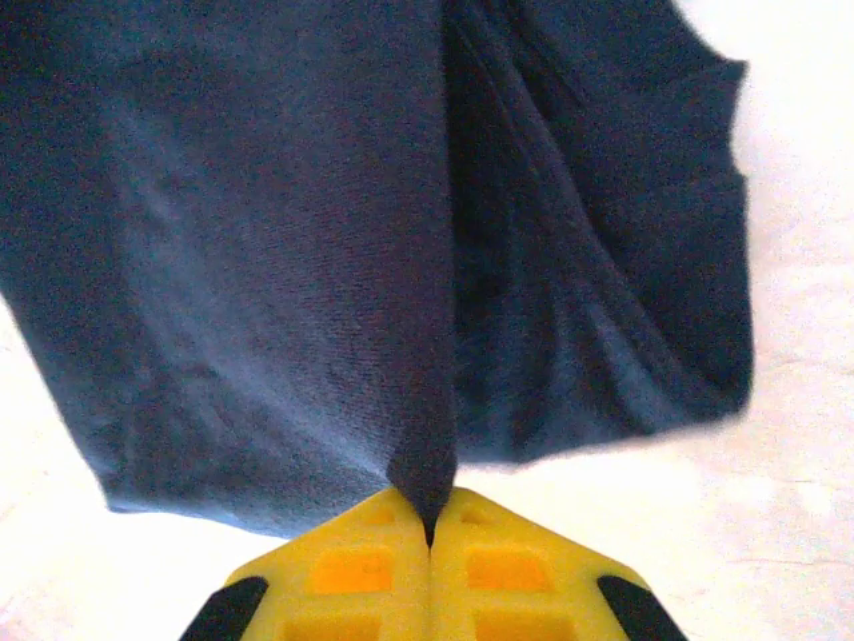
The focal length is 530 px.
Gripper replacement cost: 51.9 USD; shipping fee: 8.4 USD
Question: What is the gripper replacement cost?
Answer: The gripper replacement cost is 51.9 USD.

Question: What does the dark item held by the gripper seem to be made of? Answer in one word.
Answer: Fabric

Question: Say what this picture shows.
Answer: A yellow gripper is pinching the edge of a dark blue piece of cloth over a pale surface.

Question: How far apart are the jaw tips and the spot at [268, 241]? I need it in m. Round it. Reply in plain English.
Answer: It measures 0.09 m.

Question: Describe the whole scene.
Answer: A dark navy cloth, possibly a garment, fills much of the view against a bright, whitish surface. At the bottom, two yellow gripper fingers with black parts at their sides are closed on the cloth's edge. The cloth has folds, most clearly on the right.

